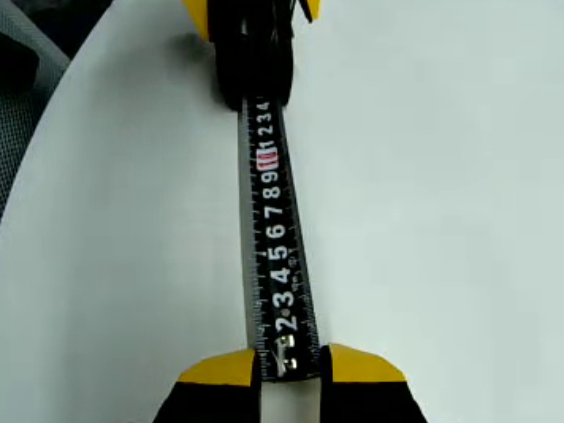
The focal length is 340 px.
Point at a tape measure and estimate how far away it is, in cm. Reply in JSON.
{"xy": [285, 342], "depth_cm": 11.4}
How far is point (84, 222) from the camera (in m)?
0.15
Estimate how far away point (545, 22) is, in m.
0.26
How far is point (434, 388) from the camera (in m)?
0.11
